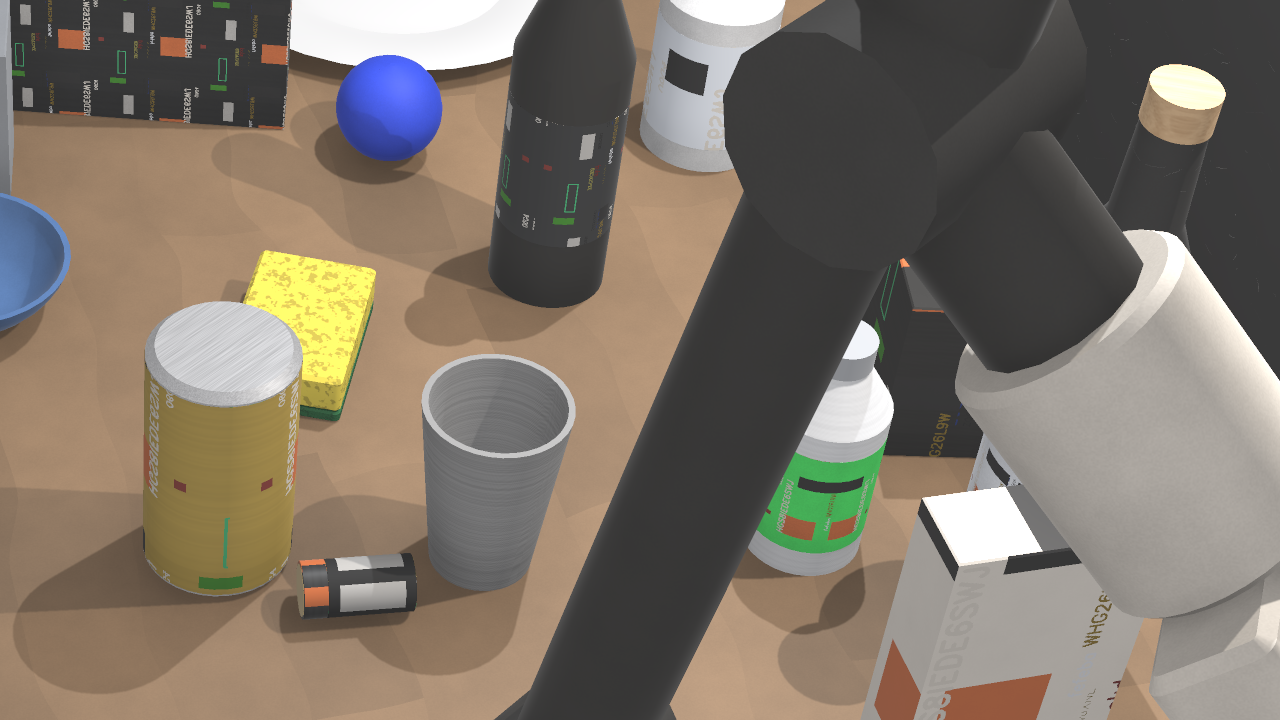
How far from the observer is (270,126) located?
142.9 cm

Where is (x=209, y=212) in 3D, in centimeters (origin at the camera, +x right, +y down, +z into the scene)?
(-22.4, -7.7, 137.1)

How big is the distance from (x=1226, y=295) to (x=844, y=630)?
59.0 cm

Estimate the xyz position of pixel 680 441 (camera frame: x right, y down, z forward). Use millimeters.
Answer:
(13, 25, 824)

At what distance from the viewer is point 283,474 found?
1.138 m

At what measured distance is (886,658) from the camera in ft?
3.503

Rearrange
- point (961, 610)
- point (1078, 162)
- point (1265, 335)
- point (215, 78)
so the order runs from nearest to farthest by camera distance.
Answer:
point (961, 610), point (215, 78), point (1265, 335), point (1078, 162)

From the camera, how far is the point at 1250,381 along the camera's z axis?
662mm

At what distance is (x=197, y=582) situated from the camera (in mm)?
1158

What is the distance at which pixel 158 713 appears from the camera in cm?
111.5

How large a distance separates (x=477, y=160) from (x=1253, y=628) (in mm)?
835

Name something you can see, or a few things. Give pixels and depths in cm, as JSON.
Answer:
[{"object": "bottle", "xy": [831, 471], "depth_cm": 118.3}, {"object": "can", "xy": [220, 447], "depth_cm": 110.5}]

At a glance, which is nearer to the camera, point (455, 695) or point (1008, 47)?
point (1008, 47)

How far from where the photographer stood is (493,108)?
4.829 feet

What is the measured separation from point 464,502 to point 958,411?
0.268 metres

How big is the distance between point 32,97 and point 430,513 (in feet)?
1.272

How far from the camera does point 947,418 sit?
128.3cm

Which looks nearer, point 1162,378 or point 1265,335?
point 1162,378
